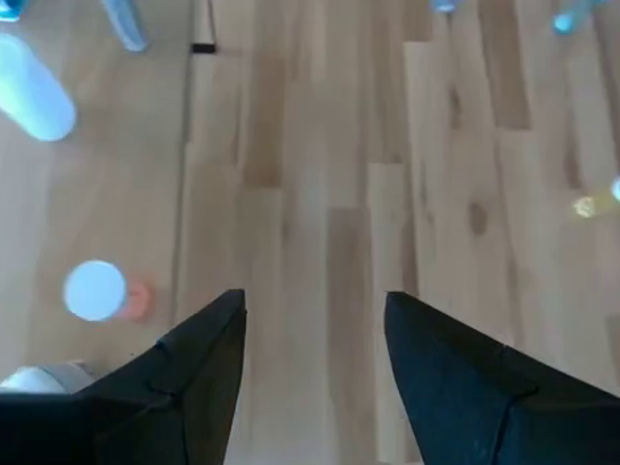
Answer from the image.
**Question:** Do you think the spot at pixel (411, 21) or the spot at pixel (165, 21) is closer to the camera?
A: the spot at pixel (165, 21)
B: the spot at pixel (411, 21)
**Answer:** A

**Question:** I'd like the distance from the camera to the spot at pixel (458, 190).
A: 44.3 centimetres
B: 72.9 centimetres
C: 26.9 centimetres
**Answer:** A

**Question:** Out of the spot at pixel (430, 325) and the spot at pixel (151, 122), which one is the farther away?
A: the spot at pixel (430, 325)
B: the spot at pixel (151, 122)
**Answer:** B

**Question:** Say the depth of the spot at pixel (446, 452).
A: 7.9 centimetres
B: 5.0 centimetres
**Answer:** A

**Question:** How far off is the spot at pixel (246, 185) from whoever took this picture?
A: 83.1 centimetres
B: 42.2 centimetres
**Answer:** B

